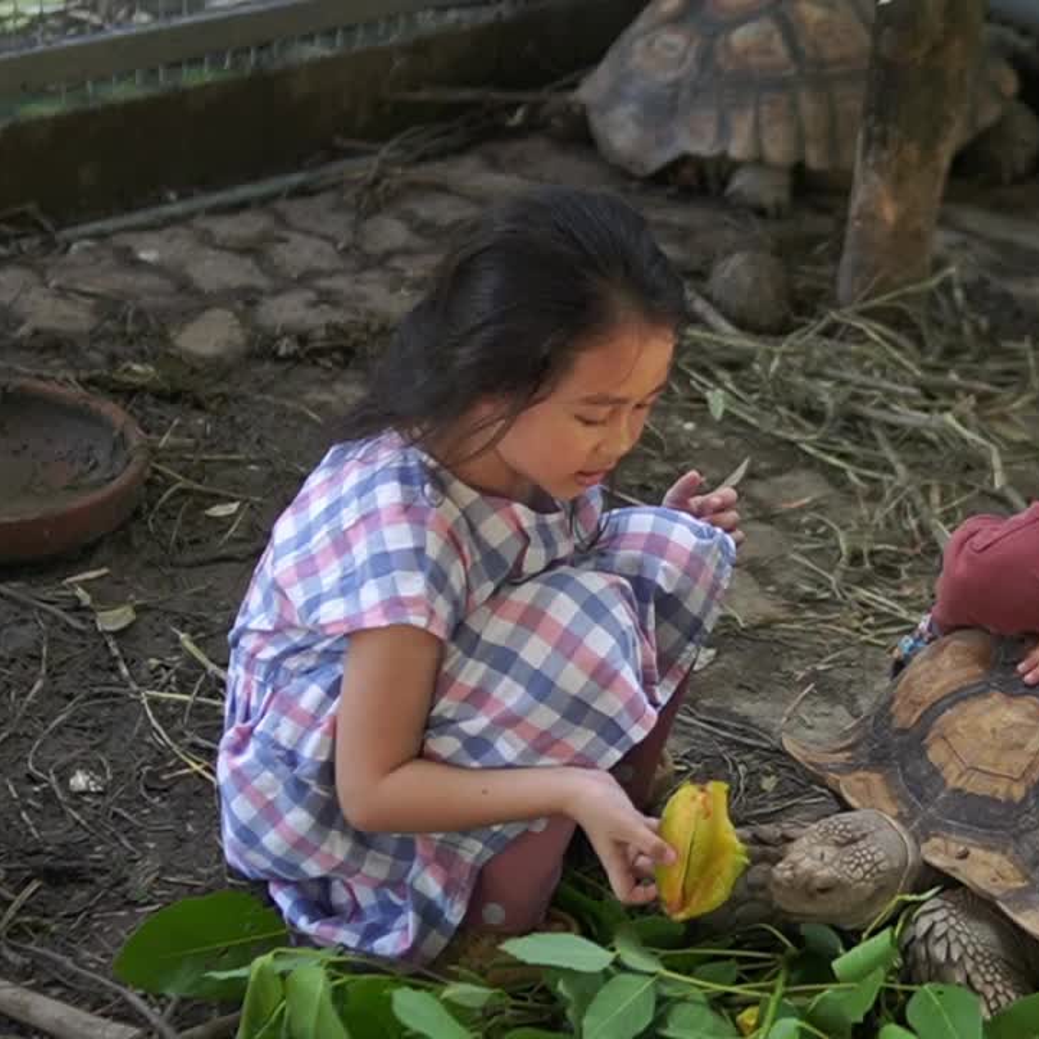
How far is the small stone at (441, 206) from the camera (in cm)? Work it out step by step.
Edge pixels: (402, 201), (478, 217)
Real size ≈ 20.4 cm
Size in the image = √((478 − 402)² + (217 − 201)²) = 78 px
Focal length ≈ 2210 px
Depth = focal length × real size ÷ size in the image = 2210 × 20.4 ÷ 78 = 578.0 cm
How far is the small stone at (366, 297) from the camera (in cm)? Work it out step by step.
Edge pixels: (318, 280), (411, 306)
Real size ≈ 23.0 cm
Size in the image = √((411 − 318)² + (306 − 280)²) = 97 px
Depth = focal length × real size ÷ size in the image = 2210 × 23.0 ÷ 97 = 524.0 cm
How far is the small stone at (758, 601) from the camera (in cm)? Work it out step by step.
Edge pixels: (733, 573), (785, 619)
Real size ≈ 12.9 cm
Size in the image = √((785 − 733)² + (619 − 573)²) = 69 px
Depth = focal length × real size ÷ size in the image = 2210 × 12.9 ÷ 69 = 413.2 cm
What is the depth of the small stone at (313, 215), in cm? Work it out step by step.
Edge pixels: (271, 204), (352, 230)
Real size ≈ 21.7 cm
Size in the image = √((352 − 271)² + (230 − 204)²) = 85 px
Depth = focal length × real size ÷ size in the image = 2210 × 21.7 ÷ 85 = 564.2 cm
